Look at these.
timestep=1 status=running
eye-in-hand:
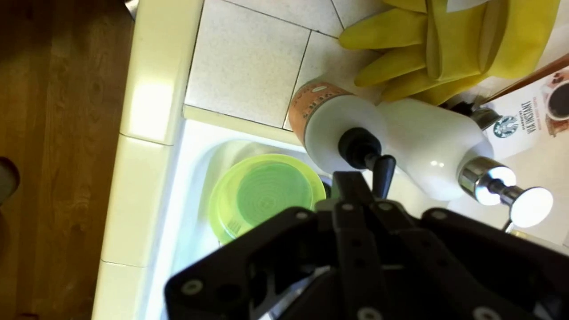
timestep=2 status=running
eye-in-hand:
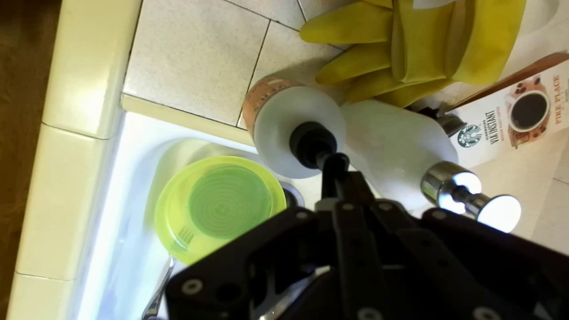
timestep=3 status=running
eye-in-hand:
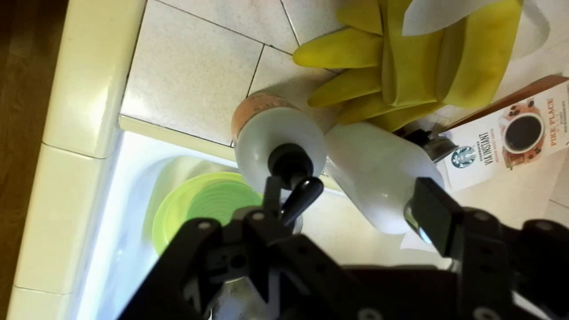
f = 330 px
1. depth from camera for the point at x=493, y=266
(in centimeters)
8.7 cm.
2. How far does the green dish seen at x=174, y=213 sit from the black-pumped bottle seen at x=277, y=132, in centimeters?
31.0 cm.
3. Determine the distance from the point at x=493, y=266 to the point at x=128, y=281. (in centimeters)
53.5 cm.
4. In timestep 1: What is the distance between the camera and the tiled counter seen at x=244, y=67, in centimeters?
33.4 cm.
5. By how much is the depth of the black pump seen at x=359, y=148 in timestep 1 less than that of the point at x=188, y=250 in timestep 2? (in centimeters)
25.6 cm.
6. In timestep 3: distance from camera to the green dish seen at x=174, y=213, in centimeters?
46.9 cm.
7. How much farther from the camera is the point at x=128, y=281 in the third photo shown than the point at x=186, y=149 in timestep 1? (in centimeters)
12.9 cm.
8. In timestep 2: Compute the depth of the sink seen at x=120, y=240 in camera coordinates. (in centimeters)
39.3 cm.
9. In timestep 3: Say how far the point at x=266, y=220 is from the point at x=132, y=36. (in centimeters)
24.7 cm.
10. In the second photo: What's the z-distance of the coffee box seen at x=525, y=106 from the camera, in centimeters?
36.6 cm.
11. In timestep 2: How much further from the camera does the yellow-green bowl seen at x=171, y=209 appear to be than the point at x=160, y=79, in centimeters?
16.4 cm.
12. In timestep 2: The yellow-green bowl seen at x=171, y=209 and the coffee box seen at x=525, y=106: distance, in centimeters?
46.0 cm.
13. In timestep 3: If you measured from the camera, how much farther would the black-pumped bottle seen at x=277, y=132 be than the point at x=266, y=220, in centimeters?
10.0 cm.
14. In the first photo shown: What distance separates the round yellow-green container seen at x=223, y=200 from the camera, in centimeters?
51.1 cm.
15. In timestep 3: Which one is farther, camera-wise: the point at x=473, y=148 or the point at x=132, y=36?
The point at x=473, y=148.
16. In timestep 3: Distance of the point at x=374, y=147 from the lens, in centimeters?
26.6 cm.
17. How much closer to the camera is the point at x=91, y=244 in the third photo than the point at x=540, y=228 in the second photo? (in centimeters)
8.7 cm.
